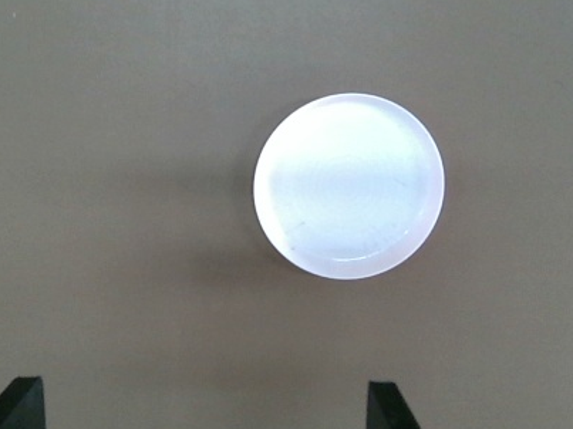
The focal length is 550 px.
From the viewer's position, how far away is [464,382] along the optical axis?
61.6cm

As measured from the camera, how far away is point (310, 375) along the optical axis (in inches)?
23.91

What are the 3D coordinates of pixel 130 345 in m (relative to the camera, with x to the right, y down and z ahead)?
(-0.170, 0.143, 0.591)

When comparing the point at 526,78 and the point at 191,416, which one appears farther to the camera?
the point at 191,416

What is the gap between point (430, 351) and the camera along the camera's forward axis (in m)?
0.606

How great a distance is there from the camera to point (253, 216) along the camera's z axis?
56.4 centimetres

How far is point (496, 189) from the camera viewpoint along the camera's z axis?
1.863ft

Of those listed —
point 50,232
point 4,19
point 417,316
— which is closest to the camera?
point 4,19

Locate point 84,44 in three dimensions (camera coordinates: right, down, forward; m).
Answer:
(-0.197, -0.166, 0.517)

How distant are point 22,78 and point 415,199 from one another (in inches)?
16.18

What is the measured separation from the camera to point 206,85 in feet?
1.743

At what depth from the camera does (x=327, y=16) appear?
0.522 metres

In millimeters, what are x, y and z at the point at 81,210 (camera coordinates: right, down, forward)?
(-212, -4, 555)

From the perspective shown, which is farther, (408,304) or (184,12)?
(408,304)

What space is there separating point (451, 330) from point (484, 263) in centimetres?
8.0

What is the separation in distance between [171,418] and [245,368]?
0.103m

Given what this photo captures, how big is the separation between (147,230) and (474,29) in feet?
1.240

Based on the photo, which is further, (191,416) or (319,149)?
(191,416)

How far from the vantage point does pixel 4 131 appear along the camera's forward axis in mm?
533

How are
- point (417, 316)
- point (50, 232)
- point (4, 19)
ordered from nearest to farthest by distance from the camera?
point (4, 19)
point (50, 232)
point (417, 316)

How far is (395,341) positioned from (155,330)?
0.845ft

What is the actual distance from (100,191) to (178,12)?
0.639ft

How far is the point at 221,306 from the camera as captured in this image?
23.02 inches
